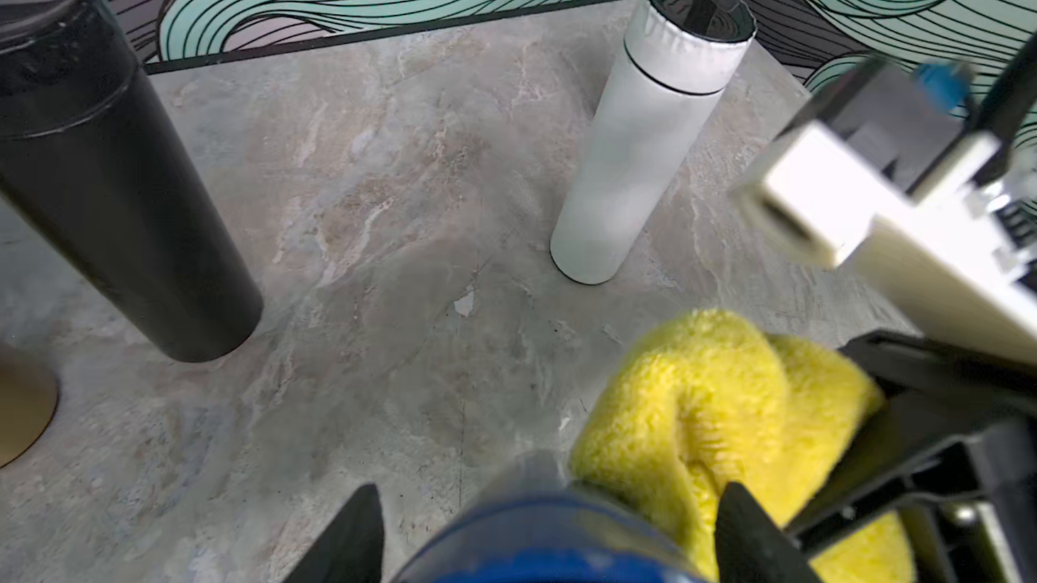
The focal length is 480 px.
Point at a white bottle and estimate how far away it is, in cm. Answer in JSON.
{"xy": [690, 29], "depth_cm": 23.7}
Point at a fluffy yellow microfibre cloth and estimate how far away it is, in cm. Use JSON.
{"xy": [724, 404], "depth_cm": 11.8}
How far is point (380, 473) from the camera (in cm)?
30.2
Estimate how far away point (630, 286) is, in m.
0.421
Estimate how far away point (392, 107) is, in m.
0.472
